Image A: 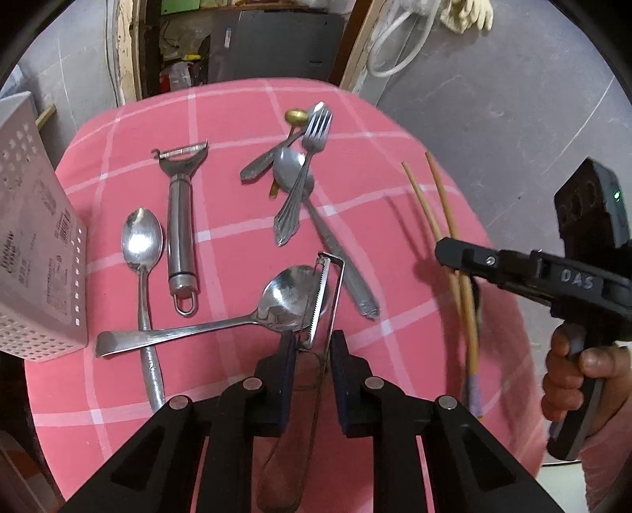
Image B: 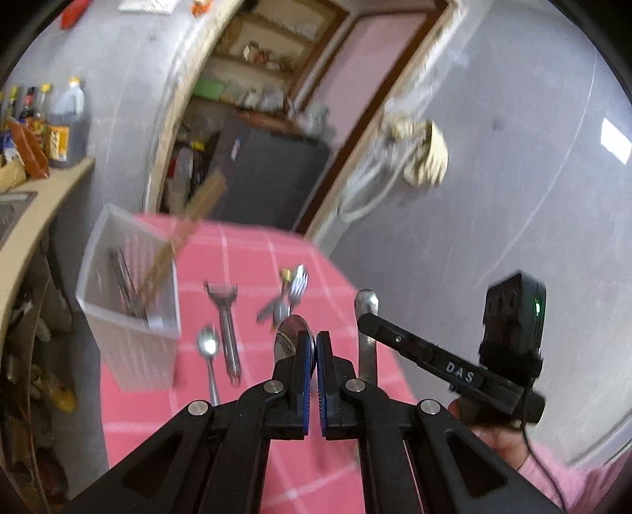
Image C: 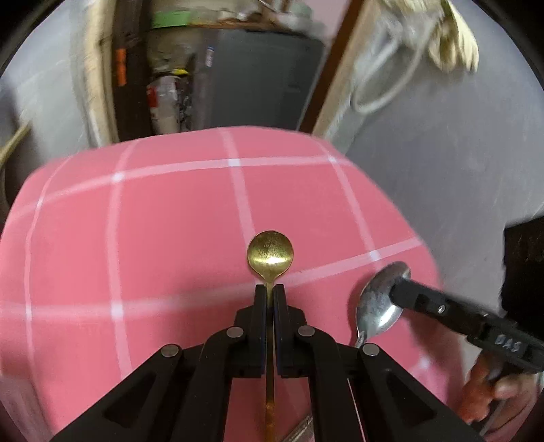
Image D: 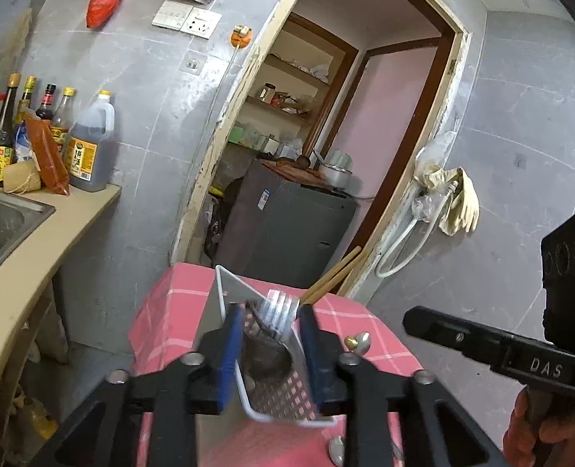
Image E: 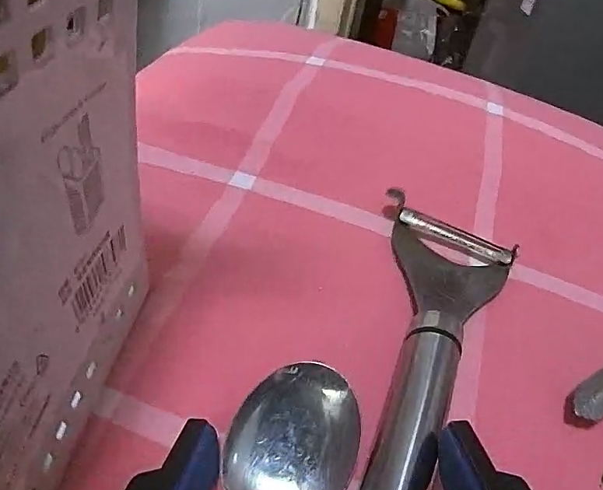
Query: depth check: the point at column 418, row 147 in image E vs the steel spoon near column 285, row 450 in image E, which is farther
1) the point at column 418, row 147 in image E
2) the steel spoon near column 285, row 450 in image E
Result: 1
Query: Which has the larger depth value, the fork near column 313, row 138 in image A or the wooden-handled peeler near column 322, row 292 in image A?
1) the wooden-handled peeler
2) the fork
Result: 2
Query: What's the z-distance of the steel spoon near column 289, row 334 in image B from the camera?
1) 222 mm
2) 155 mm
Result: 2
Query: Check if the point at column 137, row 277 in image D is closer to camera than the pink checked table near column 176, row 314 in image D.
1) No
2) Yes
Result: 1
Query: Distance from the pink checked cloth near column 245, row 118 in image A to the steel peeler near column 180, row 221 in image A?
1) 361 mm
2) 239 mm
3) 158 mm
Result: 3
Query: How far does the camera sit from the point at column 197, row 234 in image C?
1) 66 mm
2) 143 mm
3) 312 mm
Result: 2
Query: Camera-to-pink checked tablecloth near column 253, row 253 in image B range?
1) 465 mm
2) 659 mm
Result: 1
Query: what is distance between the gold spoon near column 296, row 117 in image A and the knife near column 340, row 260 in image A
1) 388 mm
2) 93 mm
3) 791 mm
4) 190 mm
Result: 4
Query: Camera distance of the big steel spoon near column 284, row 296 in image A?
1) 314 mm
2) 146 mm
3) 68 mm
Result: 2
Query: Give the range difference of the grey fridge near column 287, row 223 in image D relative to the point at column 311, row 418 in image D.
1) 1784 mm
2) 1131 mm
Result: 2
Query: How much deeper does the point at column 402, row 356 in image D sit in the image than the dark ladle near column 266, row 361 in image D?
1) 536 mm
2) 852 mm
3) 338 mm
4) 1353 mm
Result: 3
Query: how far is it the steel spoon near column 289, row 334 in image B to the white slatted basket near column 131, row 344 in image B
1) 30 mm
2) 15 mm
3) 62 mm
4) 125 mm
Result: 4
